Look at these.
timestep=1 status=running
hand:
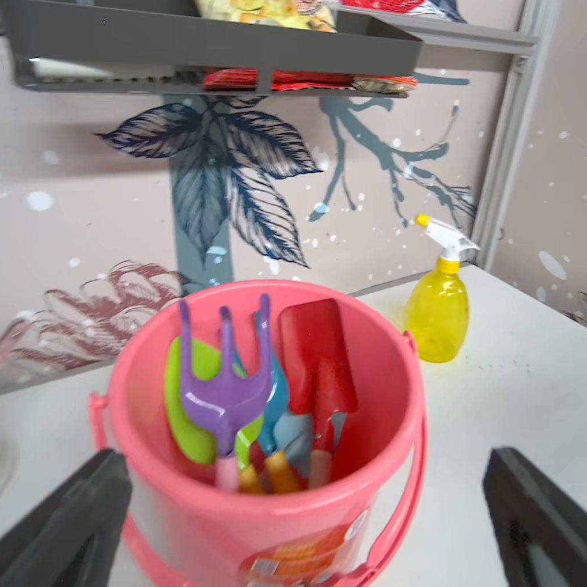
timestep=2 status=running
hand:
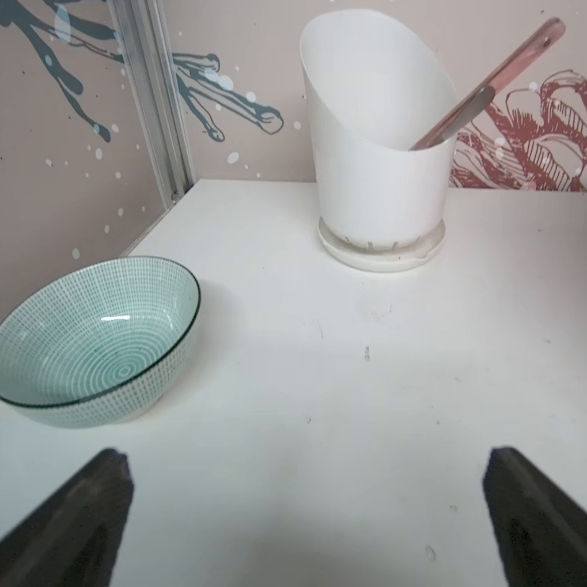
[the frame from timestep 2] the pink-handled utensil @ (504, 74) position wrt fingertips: Right: 5.0 inches, up: 2.6 inches, forward: 8.2 inches.
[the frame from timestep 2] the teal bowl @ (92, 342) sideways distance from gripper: Left: 5.6 inches.
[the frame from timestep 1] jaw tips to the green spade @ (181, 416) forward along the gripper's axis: 6.2 inches.
